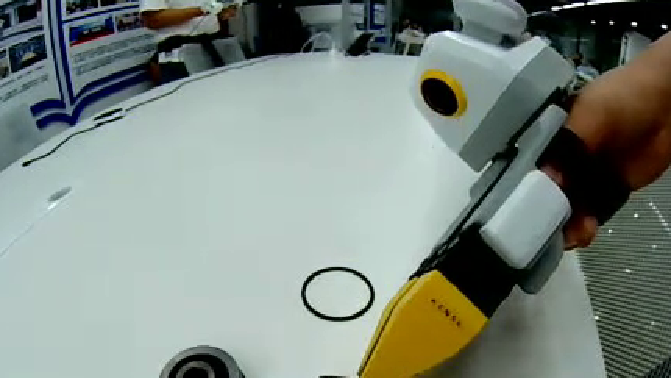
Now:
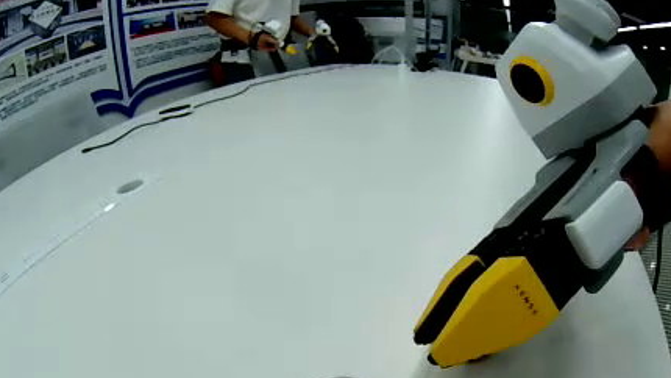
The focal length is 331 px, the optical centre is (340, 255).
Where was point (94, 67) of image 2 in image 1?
[36, 78]
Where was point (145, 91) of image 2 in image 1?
[87, 97]
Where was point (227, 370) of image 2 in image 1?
[121, 352]
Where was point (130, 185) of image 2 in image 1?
[59, 192]
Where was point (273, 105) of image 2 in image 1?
[199, 101]
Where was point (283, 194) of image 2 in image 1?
[188, 187]
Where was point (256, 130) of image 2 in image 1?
[178, 128]
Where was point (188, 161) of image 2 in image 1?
[111, 165]
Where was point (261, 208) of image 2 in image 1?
[167, 203]
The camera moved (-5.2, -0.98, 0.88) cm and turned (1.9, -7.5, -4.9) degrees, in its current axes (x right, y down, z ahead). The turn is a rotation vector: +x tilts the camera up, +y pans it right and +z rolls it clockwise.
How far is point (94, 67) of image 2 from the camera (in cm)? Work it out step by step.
In image 1: (36, 78)
Lens distortion: too large to triangulate
Depth ~ 137.1 cm
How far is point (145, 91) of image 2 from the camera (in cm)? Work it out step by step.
In image 1: (87, 97)
Lens distortion: too large to triangulate
Depth ~ 181.6 cm
